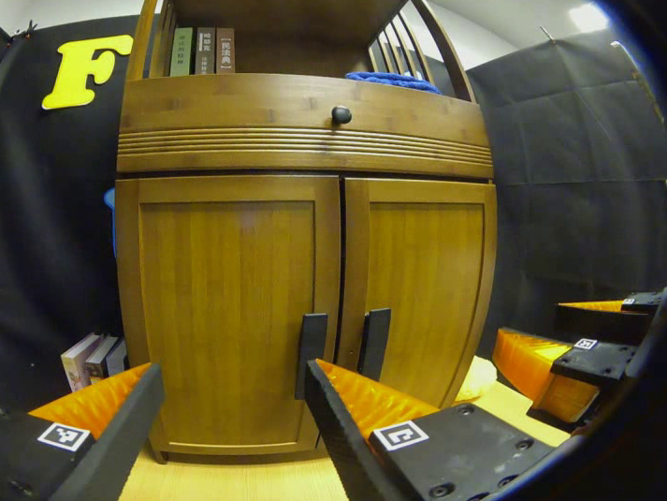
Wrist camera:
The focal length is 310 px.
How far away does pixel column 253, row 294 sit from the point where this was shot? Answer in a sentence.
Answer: Measured from the camera, pixel column 253, row 294 is 338 mm away.
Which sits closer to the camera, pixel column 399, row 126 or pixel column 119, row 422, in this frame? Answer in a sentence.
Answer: Of pixel column 399, row 126 and pixel column 119, row 422, the shallower in depth is pixel column 119, row 422.
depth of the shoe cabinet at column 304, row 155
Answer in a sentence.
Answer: The shoe cabinet at column 304, row 155 is at a depth of 339 mm.
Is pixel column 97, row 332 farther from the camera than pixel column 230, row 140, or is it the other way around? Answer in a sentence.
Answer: Comparing pixel column 230, row 140 and pixel column 97, row 332, the more distant object is pixel column 97, row 332.
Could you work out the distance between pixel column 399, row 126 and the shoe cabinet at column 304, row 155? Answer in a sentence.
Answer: The straight-line distance between pixel column 399, row 126 and the shoe cabinet at column 304, row 155 is 152 mm.
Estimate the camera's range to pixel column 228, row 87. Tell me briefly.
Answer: Pixel column 228, row 87 is at a depth of 303 mm.
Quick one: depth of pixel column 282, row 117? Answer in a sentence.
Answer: The estimated depth of pixel column 282, row 117 from the camera is 327 mm.
